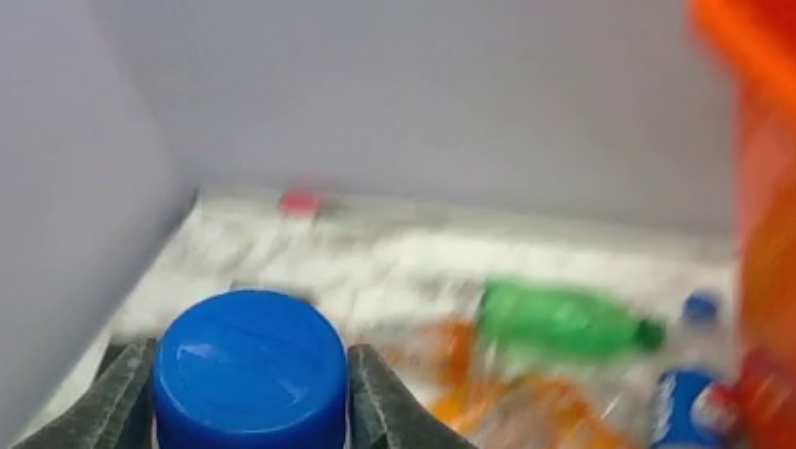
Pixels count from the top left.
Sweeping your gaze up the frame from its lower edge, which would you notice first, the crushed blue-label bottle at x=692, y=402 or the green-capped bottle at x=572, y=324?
the crushed blue-label bottle

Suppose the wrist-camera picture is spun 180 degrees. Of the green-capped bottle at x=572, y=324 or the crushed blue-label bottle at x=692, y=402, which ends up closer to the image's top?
the crushed blue-label bottle

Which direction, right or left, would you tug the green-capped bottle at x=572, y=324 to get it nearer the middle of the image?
left

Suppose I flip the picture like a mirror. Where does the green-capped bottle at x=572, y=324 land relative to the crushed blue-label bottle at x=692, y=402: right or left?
right

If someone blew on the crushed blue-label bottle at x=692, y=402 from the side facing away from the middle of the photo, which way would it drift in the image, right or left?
left

